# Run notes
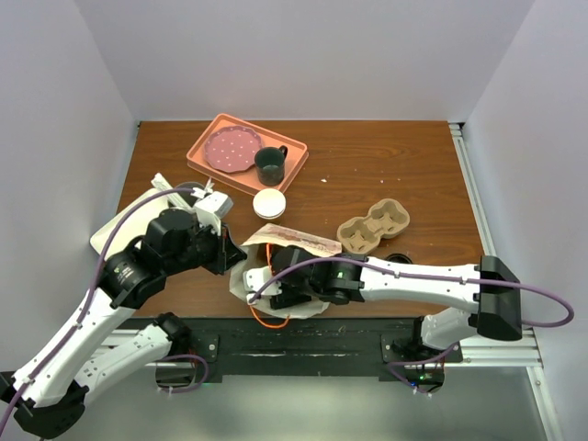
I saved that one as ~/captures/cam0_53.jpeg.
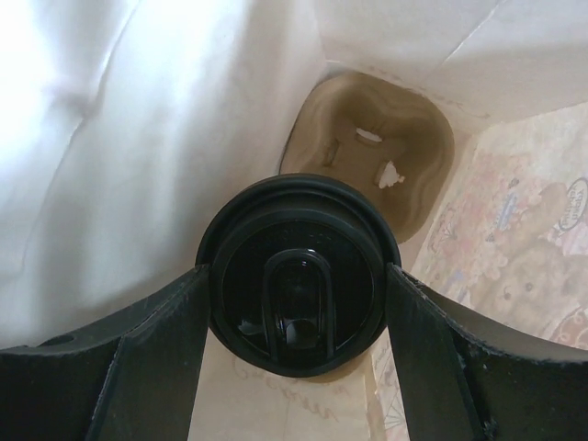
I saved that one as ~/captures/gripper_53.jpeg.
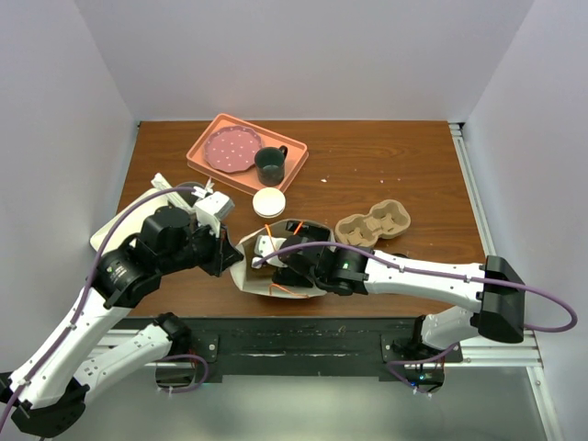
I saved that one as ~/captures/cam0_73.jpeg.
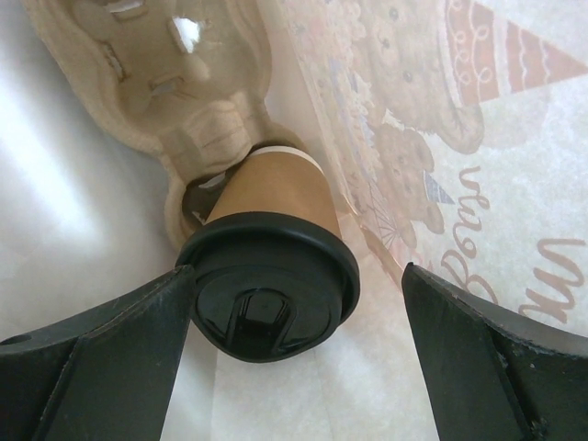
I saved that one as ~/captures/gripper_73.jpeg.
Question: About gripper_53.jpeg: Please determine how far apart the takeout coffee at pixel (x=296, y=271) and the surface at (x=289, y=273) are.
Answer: 0.3 centimeters

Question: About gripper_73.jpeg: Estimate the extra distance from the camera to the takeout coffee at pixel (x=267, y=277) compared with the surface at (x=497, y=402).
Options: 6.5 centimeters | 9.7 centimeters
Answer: 6.5 centimeters

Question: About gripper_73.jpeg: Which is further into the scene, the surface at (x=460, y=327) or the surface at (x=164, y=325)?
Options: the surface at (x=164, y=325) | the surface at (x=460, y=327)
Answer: the surface at (x=164, y=325)

